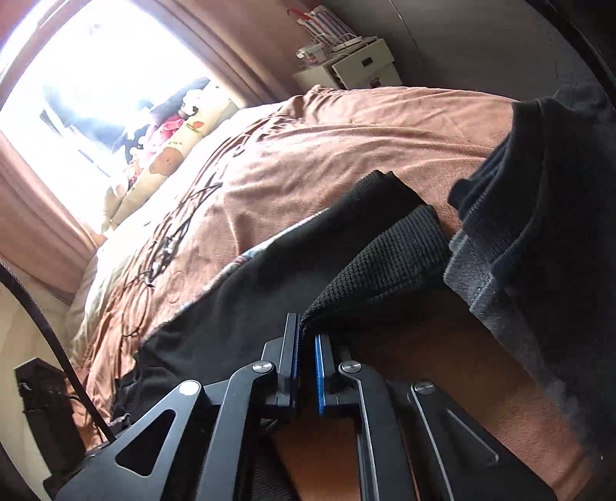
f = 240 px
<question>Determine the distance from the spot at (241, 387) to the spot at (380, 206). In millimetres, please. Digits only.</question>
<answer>151</answer>
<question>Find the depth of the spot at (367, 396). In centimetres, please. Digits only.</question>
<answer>6.6</answer>
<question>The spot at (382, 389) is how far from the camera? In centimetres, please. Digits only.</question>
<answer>6.8</answer>
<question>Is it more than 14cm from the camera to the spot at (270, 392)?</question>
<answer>nope</answer>
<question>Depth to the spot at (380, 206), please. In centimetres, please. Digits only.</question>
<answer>16.9</answer>
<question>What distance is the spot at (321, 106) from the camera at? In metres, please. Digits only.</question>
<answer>0.414</answer>
